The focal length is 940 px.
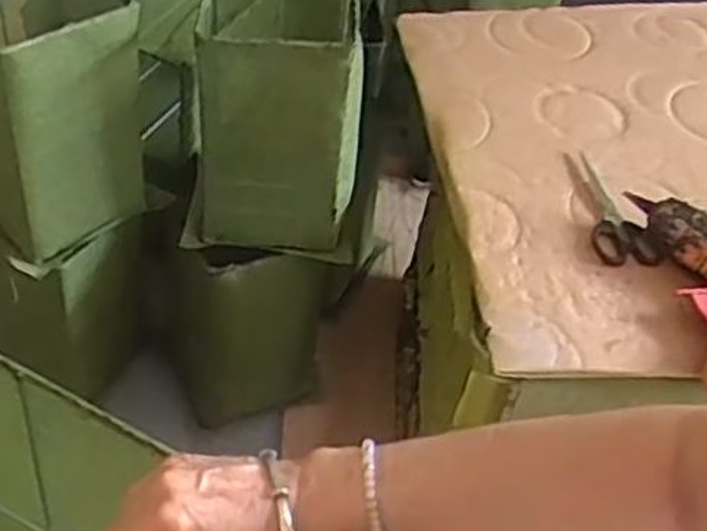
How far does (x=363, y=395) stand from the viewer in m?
1.19

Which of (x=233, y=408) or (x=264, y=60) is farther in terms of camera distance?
(x=233, y=408)

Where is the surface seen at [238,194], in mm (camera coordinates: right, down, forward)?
(-120, -74, 975)

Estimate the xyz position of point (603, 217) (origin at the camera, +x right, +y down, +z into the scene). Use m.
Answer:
(0.233, -0.046, 0.911)

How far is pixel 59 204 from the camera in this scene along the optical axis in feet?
2.91

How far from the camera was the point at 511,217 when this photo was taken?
900mm

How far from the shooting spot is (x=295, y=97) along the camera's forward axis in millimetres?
851

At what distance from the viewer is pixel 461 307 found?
0.86 meters

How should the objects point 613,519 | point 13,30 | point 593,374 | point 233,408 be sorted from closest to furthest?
point 613,519
point 593,374
point 13,30
point 233,408

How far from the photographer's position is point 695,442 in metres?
0.48

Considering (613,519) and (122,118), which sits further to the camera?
(122,118)

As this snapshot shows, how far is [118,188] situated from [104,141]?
0.06 m

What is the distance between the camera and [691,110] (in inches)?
41.18

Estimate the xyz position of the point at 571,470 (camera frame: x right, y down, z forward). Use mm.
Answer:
(110, 104, 502)

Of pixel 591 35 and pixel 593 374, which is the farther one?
pixel 591 35

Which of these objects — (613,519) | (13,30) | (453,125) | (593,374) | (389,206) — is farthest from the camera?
(389,206)

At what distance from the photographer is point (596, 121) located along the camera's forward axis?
1.02 meters

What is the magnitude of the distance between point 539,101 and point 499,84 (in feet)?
0.15

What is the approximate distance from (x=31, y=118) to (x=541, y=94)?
1.805 ft

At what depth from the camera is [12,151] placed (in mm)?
835

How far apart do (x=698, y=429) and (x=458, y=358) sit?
0.38m

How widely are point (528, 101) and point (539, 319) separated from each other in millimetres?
309

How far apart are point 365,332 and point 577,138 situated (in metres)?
0.37
